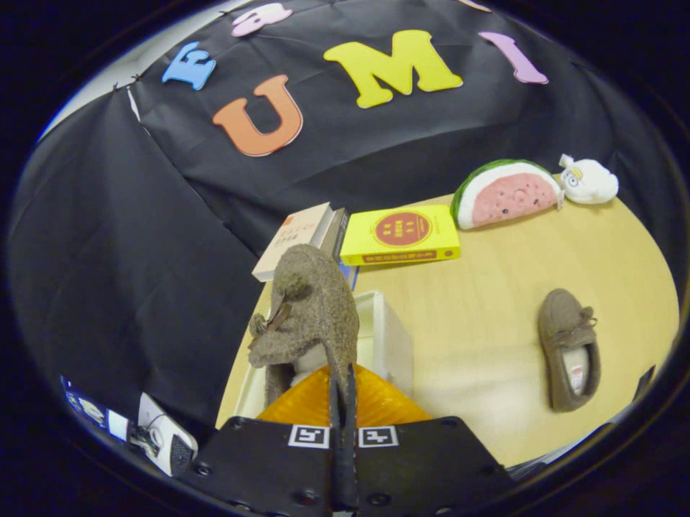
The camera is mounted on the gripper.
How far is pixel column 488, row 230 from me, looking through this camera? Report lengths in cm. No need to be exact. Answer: ~48 centimetres.
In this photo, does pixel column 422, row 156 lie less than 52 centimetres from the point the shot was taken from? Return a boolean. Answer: False
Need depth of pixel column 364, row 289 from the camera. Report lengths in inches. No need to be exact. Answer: ~20 inches.
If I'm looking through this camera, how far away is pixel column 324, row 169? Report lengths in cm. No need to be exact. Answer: ~75 centimetres.
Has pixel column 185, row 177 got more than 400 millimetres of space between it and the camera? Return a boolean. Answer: True
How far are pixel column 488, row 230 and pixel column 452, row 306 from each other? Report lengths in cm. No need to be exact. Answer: ~26 centimetres.
